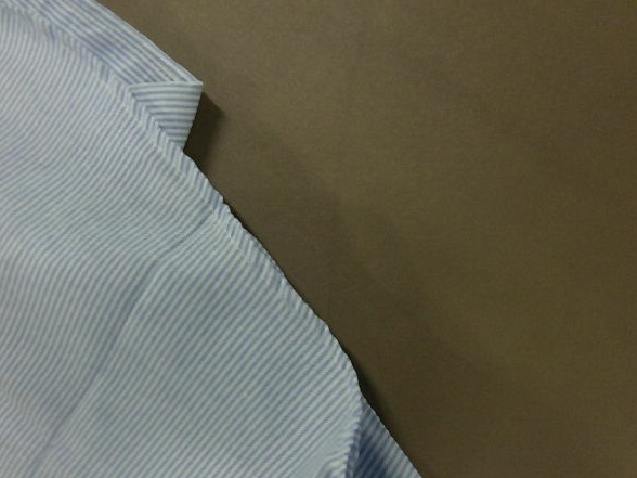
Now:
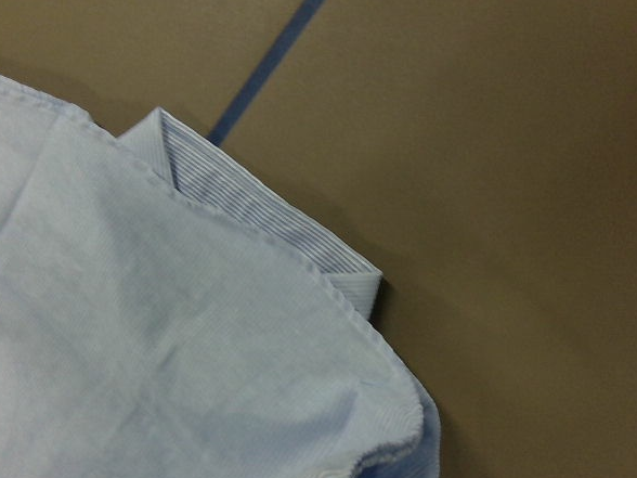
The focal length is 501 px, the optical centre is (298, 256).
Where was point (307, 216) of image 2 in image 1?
[119, 18]
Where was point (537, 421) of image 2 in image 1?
[403, 294]
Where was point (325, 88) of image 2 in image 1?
out of view
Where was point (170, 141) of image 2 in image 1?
out of view
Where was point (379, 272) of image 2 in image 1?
[198, 83]
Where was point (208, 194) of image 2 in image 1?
out of view
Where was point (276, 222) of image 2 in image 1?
[76, 23]
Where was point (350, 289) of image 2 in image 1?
[157, 104]
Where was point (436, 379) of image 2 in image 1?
[273, 239]
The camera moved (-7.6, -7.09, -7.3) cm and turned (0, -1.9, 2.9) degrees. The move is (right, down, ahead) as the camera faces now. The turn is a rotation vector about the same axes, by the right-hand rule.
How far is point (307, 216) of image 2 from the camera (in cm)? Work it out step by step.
Same point in image 1: (119, 18)
Lens distortion: small
Corrected for the turn = (119, 18) rotated by (0, 1.9, -2.9) degrees = (126, 30)
Parallax in y = 30 - 216 = -186 px
Pixels from centre = 30 - 256 = -226 px
Depth = (focal length * move down - pixels from centre * move ahead) / parallax = (501 * (-7.09) - (-226) * (-7.3)) / (-186) = (-3552.09 - 1649.8) / (-186) = -5201.89 / (-186) = 28.0 cm
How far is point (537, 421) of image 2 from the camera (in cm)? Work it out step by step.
Same point in image 1: (403, 294)
Lens distortion: small
Corrected for the turn = (403, 294) rotated by (0, 1.9, -2.9) degrees = (422, 288)
Parallax in y = 288 - 421 = -133 px
Pixels from centre = 288 - 256 = 32 px
Depth = (focal length * move down - pixels from centre * move ahead) / parallax = (501 * (-7.09) - 32 * (-7.3)) / (-133) = (-3552.09 - (-233.6)) / (-133) = -3318.49 / (-133) = 25.0 cm
